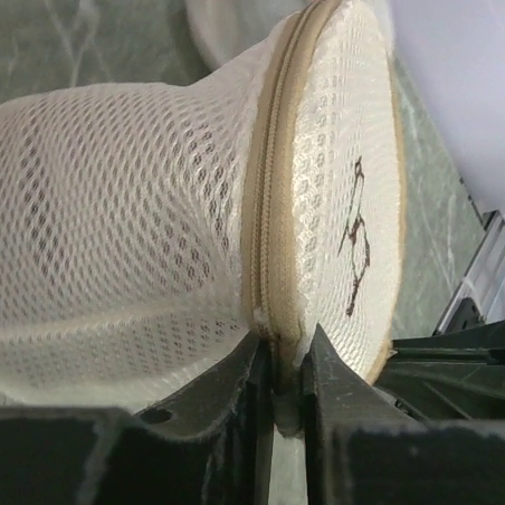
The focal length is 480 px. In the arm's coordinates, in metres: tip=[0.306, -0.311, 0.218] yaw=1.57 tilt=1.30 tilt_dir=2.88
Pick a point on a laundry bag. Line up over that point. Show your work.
Laundry bag: at (155, 218)
Where the gripper would land: (73, 372)
Error right in the picture ≈ -0.047 m (measured in the arm's xy plane; from this camera angle, the point appears right of the landing spot)
Error up in the picture ≈ 0.021 m
Picture right, in the arm's axes = (cos(yaw), sin(yaw)) = (cos(1.57), sin(1.57)) = (0.001, 1.000)
Picture up, in the arm's axes = (-sin(yaw), cos(yaw)) = (-1.000, 0.001)
Move = error right × picture right + error up × picture up = -0.047 × (0.001, 1.000) + 0.021 × (-1.000, 0.001) = (-0.021, -0.047) m
New position = tip + move = (0.306, -0.311) + (-0.021, -0.047) = (0.285, -0.358) m
Length of the move = √((-0.021)² + (-0.047)²) = 0.051 m
Lined up before moving (within 0.02 m)? 0.051 ≥ 0.02, so no
